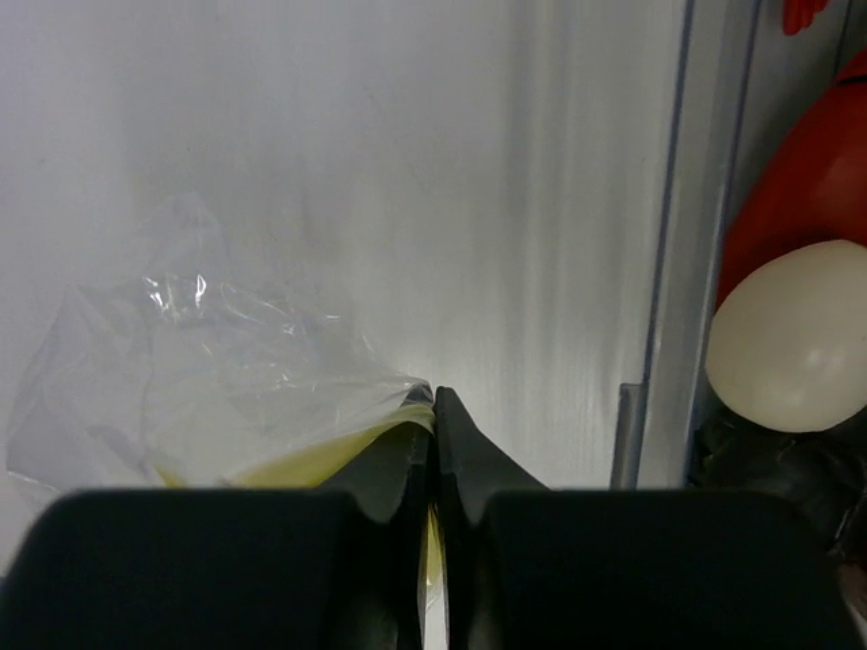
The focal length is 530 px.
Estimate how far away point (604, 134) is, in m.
0.194
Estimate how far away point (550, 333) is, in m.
0.223
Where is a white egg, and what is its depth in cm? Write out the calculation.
Location: (787, 345)
Edges: (786, 255), (786, 431)
Size in the image = 431 - 255 = 176 px
True size ≈ 5.3 cm
Distance from the camera = focal length · true size / size in the image = 530 · 5.3 / 176 = 16.0 cm
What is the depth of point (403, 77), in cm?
20.8
